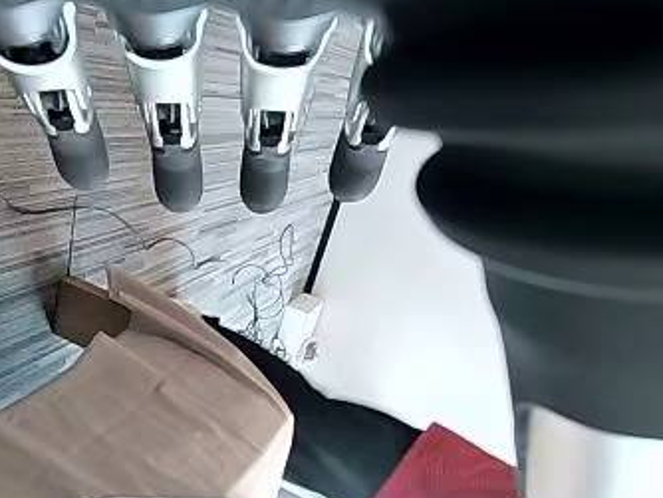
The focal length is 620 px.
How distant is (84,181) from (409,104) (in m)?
0.116

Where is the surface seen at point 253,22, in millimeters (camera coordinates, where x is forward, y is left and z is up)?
(127, 16, 43)

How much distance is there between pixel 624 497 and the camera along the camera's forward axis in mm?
109

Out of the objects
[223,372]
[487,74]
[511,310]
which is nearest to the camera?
[487,74]

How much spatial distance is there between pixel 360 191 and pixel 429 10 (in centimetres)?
11.6

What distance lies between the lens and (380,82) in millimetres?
83

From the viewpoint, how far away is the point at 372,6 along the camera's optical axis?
0.257 feet

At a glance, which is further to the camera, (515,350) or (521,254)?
(515,350)

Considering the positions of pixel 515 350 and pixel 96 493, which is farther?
pixel 96 493

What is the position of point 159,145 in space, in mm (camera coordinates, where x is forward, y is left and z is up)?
(168, 46, 27)

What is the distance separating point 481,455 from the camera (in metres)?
1.297

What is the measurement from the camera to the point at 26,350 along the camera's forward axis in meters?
1.185

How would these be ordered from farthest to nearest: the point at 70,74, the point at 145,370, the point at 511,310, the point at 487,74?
1. the point at 145,370
2. the point at 70,74
3. the point at 511,310
4. the point at 487,74

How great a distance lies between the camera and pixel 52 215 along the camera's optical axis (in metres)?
1.147

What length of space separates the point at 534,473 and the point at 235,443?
815 mm

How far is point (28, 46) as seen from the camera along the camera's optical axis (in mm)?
116

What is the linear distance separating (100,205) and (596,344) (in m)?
1.302

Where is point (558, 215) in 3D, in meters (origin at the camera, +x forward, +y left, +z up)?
(0.081, -0.027, 0.004)

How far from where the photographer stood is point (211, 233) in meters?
1.855

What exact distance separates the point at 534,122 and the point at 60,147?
122mm

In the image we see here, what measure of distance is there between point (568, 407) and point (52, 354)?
53.13 inches

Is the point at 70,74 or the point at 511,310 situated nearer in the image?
the point at 511,310

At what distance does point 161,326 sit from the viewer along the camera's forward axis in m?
1.093
